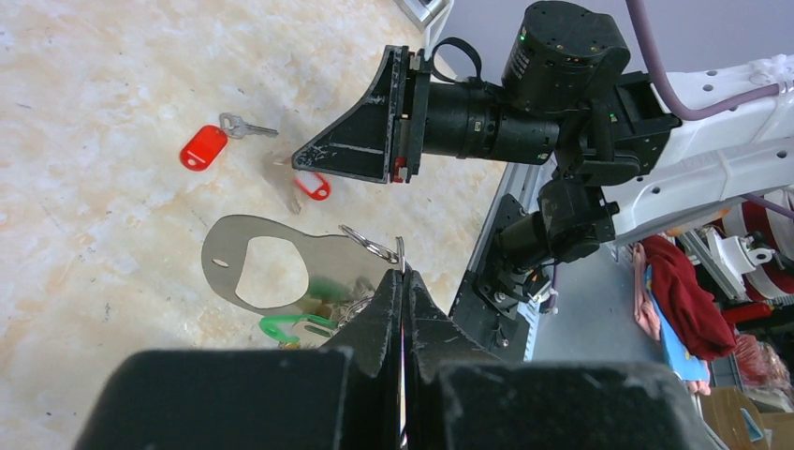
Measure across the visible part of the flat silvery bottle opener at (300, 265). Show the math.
Actual size ≈ 7.2 cm
Edge pixels: (294, 314), (304, 233)
Size in the image = √((304 − 294)² + (314 − 233)²) = 82 px
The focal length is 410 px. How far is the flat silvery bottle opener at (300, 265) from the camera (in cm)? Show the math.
Distance = focal length × actual size / size in the image = 410 × 7.2 / 82 = 36.0 cm
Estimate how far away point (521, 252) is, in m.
0.493
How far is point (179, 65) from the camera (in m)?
0.344
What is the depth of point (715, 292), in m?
1.237
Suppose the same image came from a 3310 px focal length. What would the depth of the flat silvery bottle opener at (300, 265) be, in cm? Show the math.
Distance = focal length × actual size / size in the image = 3310 × 7.2 / 82 = 290.6 cm
